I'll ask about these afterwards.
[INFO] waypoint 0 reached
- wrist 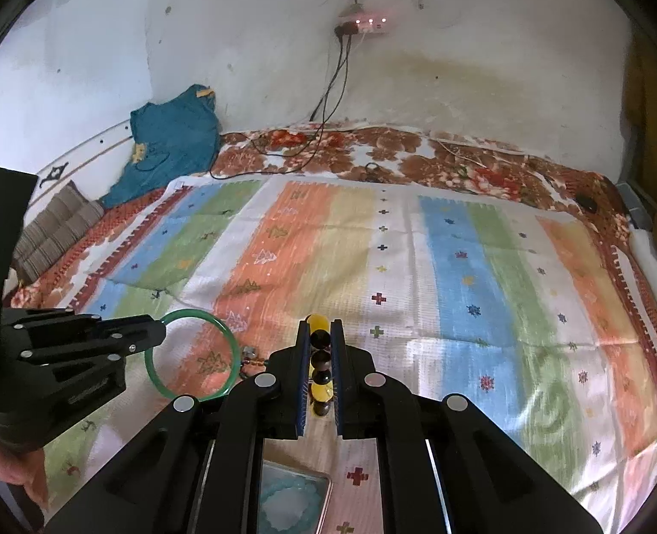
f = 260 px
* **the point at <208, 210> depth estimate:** 53.9 cm.
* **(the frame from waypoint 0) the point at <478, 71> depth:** 56.0 cm.
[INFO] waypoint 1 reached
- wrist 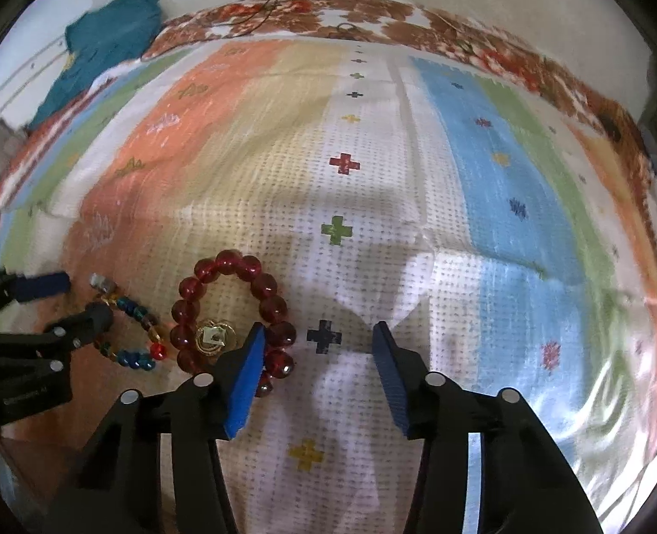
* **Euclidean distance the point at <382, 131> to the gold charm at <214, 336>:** 18.4 cm.
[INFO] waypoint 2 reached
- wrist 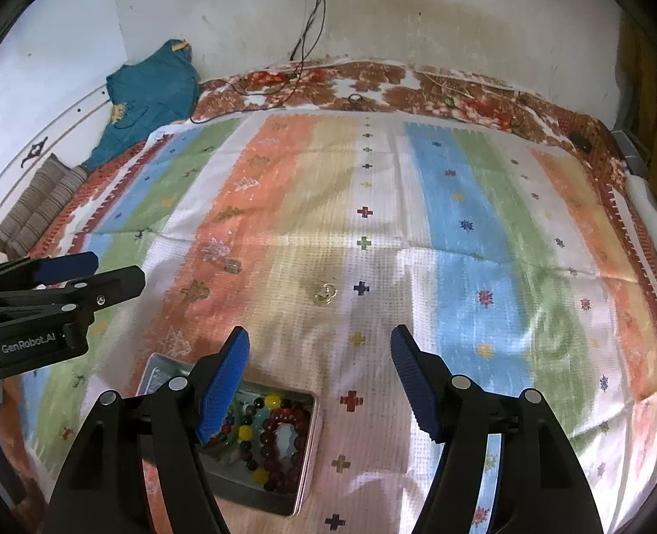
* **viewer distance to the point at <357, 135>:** 46.3 cm.
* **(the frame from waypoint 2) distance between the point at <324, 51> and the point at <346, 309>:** 85.6 cm.
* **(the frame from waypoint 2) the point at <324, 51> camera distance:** 65.5 cm.
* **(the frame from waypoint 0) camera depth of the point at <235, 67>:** 73.1 cm.
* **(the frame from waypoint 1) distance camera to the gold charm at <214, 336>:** 11.6 cm.
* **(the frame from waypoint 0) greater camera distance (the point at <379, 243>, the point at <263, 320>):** The point at <379, 243>.
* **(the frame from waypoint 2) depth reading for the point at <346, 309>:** 25.5 cm.
